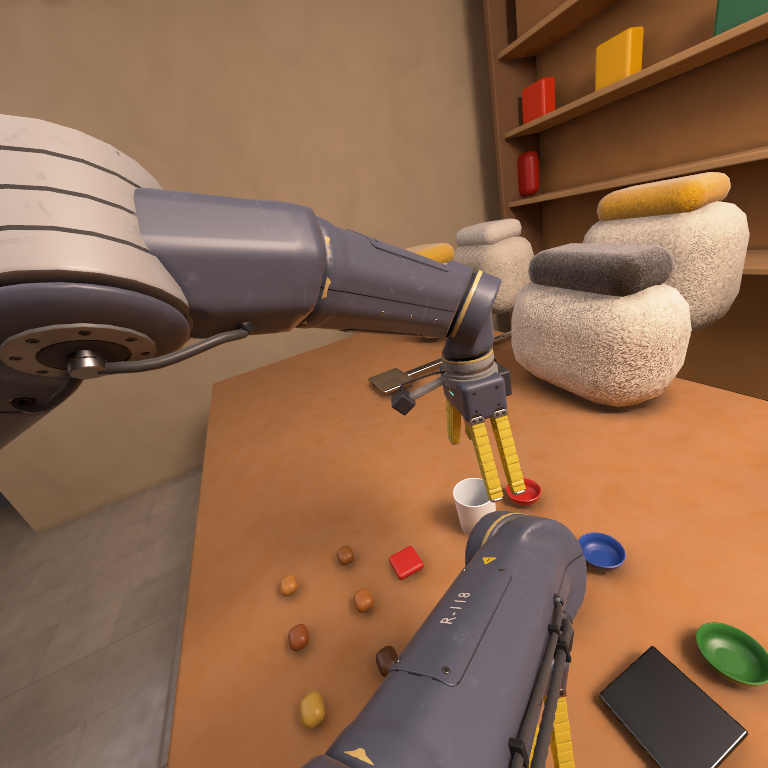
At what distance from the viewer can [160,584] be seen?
1827 millimetres

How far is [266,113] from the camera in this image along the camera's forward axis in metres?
2.271

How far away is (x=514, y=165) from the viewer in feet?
8.632

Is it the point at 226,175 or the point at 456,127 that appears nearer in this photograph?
the point at 226,175

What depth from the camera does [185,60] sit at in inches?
80.68

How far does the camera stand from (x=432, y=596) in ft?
2.037

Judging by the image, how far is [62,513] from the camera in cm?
251.7

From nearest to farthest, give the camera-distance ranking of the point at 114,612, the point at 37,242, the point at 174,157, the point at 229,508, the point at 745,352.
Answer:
the point at 37,242, the point at 229,508, the point at 114,612, the point at 745,352, the point at 174,157

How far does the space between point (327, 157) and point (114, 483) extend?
2803 millimetres

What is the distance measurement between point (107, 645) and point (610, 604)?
2.066 meters

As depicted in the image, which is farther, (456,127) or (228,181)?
(456,127)

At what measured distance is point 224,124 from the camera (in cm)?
220.6

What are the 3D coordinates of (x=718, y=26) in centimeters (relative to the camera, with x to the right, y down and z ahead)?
(140.3, -149.9, 148.4)

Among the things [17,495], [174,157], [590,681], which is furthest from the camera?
[17,495]

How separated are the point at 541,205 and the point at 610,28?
1.011 metres

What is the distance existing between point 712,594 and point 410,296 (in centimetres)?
65.0

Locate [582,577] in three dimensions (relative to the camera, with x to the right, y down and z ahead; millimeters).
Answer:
(174, 170, 310)

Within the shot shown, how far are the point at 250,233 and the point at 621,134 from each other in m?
2.849

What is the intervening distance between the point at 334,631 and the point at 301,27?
312.4 centimetres

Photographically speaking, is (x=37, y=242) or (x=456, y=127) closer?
(x=37, y=242)

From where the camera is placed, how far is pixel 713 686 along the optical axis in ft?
1.439

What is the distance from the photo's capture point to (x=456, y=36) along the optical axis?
256.5 centimetres

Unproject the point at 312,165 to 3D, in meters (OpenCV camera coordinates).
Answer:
(-0.497, -1.519, 2.461)
